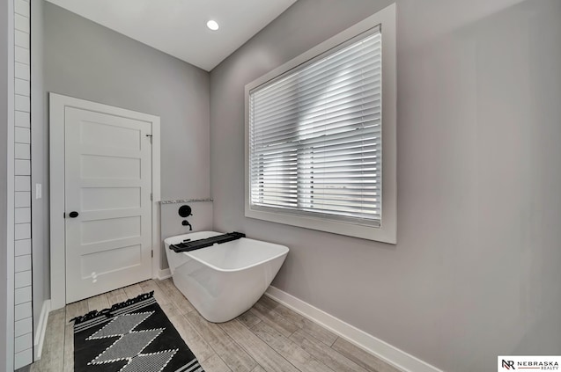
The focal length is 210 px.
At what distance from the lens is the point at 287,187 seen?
209cm

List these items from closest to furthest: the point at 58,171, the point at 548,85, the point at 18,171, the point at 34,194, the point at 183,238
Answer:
1. the point at 548,85
2. the point at 18,171
3. the point at 34,194
4. the point at 58,171
5. the point at 183,238

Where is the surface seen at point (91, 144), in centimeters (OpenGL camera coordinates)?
(-202, 44, -220)

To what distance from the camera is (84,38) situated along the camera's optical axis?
2171mm

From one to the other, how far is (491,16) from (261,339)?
2.49m

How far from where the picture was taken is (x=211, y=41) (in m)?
2.51

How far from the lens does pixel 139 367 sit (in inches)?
53.7

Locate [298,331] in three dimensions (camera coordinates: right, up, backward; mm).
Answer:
(148, -1205, -1699)

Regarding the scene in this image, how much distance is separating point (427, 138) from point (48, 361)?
9.55ft

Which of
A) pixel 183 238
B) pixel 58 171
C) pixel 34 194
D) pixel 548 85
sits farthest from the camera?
pixel 183 238

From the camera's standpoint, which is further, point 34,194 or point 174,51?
point 174,51

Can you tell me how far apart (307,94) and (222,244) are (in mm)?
1835

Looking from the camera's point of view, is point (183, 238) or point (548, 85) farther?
point (183, 238)

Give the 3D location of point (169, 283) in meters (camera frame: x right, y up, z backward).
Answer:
(-1.37, -1.21, -2.55)

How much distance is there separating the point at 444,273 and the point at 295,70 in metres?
1.98

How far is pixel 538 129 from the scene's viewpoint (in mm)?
971

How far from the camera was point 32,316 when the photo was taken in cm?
135

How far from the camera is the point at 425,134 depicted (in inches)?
49.8

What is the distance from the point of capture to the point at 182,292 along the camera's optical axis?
222 centimetres

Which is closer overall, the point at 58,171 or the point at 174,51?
the point at 58,171

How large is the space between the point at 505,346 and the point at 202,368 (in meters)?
1.74

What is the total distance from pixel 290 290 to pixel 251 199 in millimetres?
1072

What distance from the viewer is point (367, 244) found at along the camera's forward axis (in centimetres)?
150
